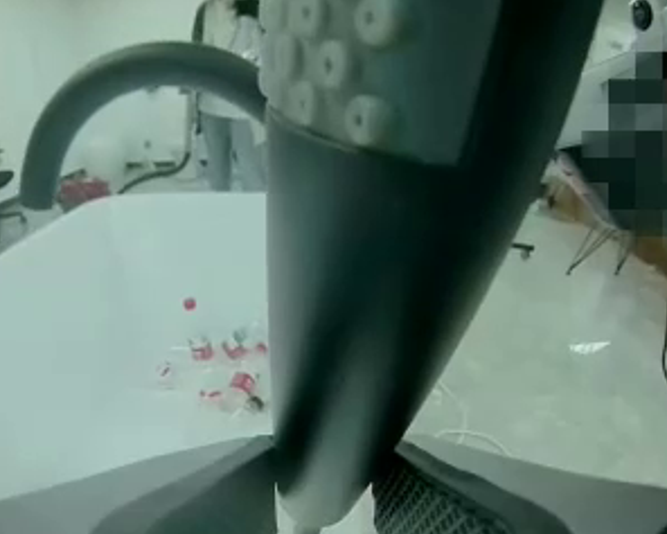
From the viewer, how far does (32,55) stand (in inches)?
100.54

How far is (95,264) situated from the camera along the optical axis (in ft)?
2.735

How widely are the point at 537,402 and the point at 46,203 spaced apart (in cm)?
135.0

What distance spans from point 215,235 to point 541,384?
1.246m

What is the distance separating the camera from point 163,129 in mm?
3725

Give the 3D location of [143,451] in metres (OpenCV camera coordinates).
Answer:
(-0.456, 0.452, 0.696)

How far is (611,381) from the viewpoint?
112.0 centimetres

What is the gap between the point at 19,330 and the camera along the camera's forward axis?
0.559 m

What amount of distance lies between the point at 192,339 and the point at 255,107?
877 millimetres

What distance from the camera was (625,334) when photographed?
1.389m

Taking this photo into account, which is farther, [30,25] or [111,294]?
[30,25]

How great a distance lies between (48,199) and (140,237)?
2.904ft

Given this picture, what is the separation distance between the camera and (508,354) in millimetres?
1267

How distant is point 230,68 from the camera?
0.147 meters

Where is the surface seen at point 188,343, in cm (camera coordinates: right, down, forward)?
(-43.0, 23.0, 94.7)

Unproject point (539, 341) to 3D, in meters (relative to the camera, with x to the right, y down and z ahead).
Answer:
(0.892, 0.322, 1.344)

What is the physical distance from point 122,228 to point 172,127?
346.6 centimetres

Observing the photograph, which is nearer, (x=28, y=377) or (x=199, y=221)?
(x=28, y=377)

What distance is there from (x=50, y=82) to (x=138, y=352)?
4089 mm

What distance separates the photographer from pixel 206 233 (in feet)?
3.136

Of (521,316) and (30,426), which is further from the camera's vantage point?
(521,316)

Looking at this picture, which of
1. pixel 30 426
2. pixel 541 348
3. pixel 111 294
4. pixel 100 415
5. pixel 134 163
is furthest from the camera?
pixel 134 163

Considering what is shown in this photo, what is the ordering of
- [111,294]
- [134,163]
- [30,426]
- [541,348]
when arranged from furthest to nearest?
[134,163] → [541,348] → [111,294] → [30,426]
